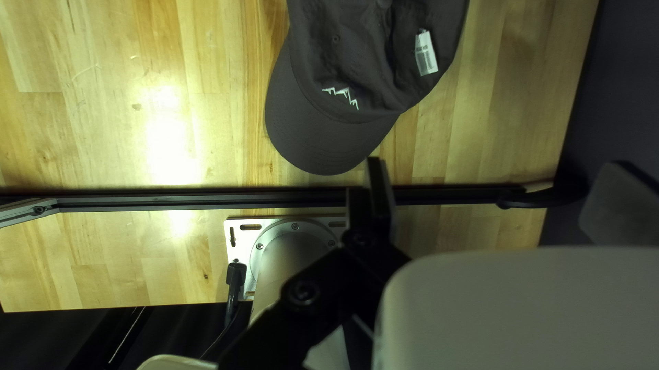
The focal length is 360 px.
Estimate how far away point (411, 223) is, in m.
0.51
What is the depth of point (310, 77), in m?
0.37
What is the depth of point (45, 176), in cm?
45.0
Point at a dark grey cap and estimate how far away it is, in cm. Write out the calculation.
Position in the image: (348, 81)
Opposite edges: (268, 87), (432, 87)
Span in pixels = 432 - 268 = 164 px
True span: about 18.6 cm
Distance from the camera = focal length * true span / span in pixels = 360 * 18.6 / 164 = 40.8 cm
